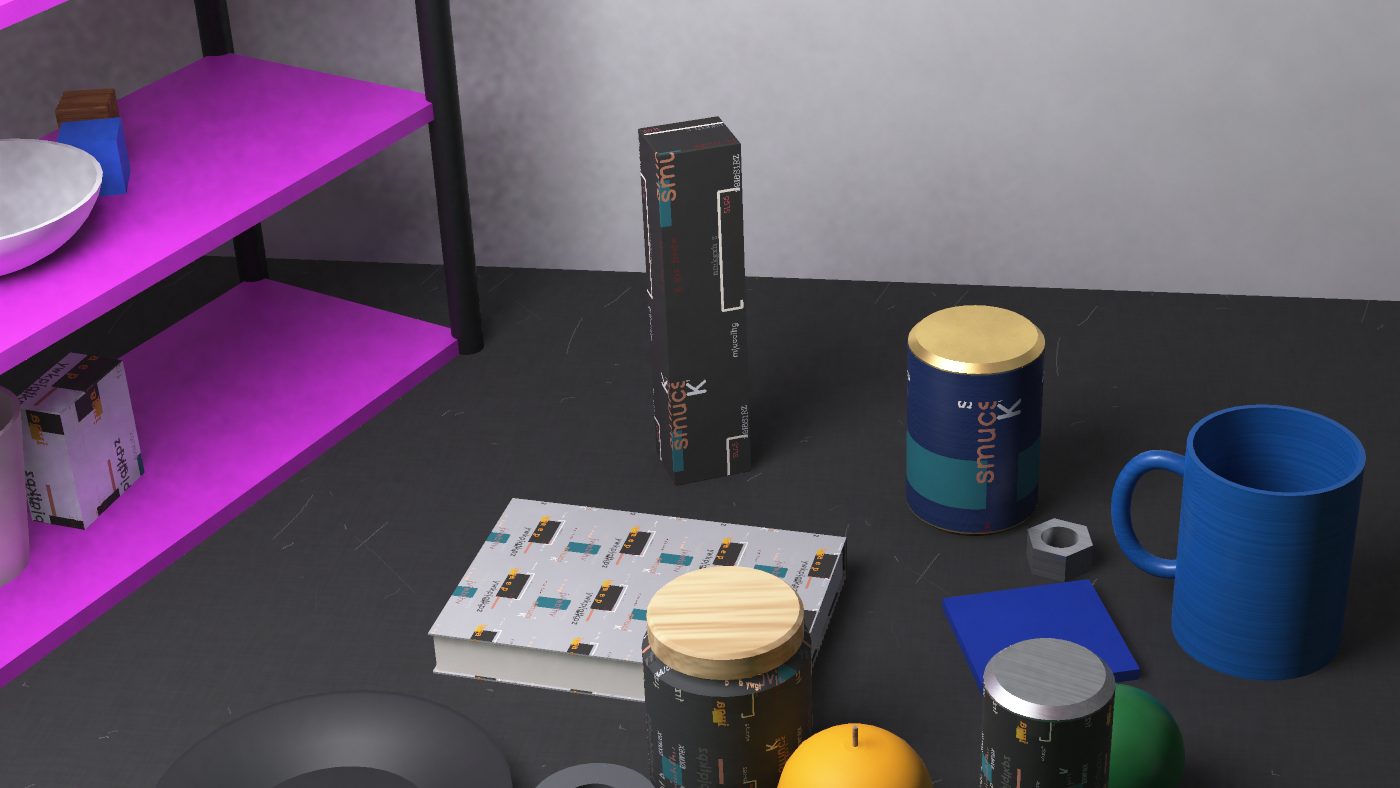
Which is nearer to the camera, would you say: the box seen at [696, 297] or the spot at pixel [1397, 764]?
spot at pixel [1397, 764]
Which is nearer to the camera, would you say: the spot at pixel [185, 411] or the book seen at [598, 587]?
book seen at [598, 587]
How far does the nut seen at [1059, 550] lie from the point of view of this shot? [centimeters] A rough figure will do.
116
How far is the spot at pixel [958, 538] from the box seen at [696, 297]? [centimeters] A rough figure will do.
20
Please compare the spot at pixel [875, 293] and the spot at pixel [958, 538] and say which is nearer to the camera.
spot at pixel [958, 538]
camera to the can seen at [974, 419] distance pls
[centimeters] A rough figure will do.
116
Is the spot at pixel [75, 527] less than 79 centimeters away from where the picture was taken?
no
